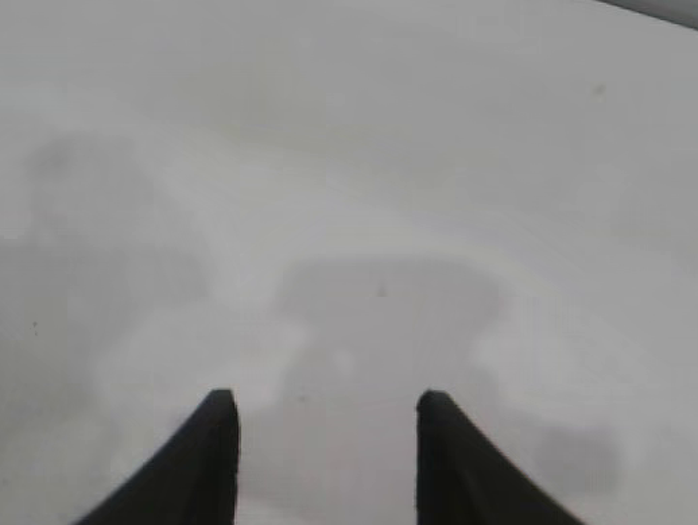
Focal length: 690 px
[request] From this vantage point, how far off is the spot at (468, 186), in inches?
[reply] 11.5 in
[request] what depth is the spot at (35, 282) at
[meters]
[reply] 0.296 m
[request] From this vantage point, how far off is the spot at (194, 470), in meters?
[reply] 0.091 m
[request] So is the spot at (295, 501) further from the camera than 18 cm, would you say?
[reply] yes
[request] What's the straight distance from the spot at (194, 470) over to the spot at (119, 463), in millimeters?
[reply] 209 mm
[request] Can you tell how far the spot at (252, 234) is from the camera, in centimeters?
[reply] 29.5 cm
